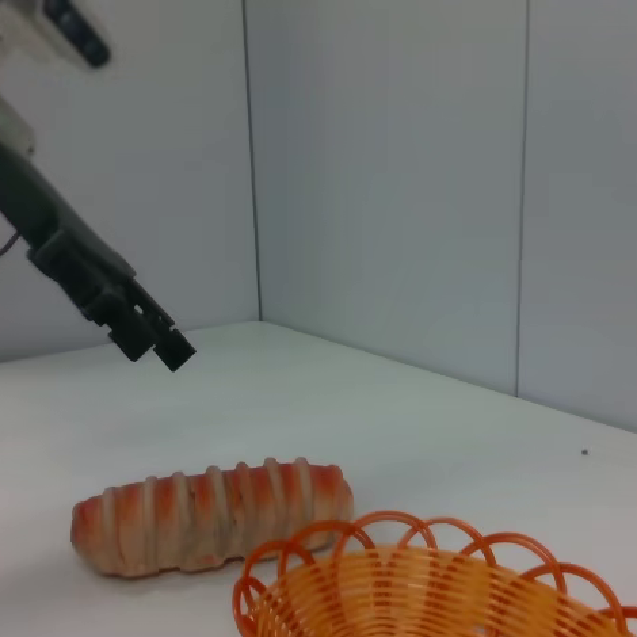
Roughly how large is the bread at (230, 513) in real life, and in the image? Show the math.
Real span ≈ 14.3 cm
Opposite edges: (73, 541), (352, 493)
Apparent span = √((352 - 73)² + (541 - 493)²) = 283 px
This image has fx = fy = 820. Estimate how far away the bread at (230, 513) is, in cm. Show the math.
Depth = focal length × real span / apparent span = 820 × 14.3 / 283 = 41.4 cm
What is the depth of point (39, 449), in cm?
59.5
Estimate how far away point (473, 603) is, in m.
0.329
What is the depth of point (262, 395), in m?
0.701
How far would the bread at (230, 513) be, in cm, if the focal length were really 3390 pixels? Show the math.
Depth = focal length × real span / apparent span = 3390 × 14.3 / 283 = 171.3 cm
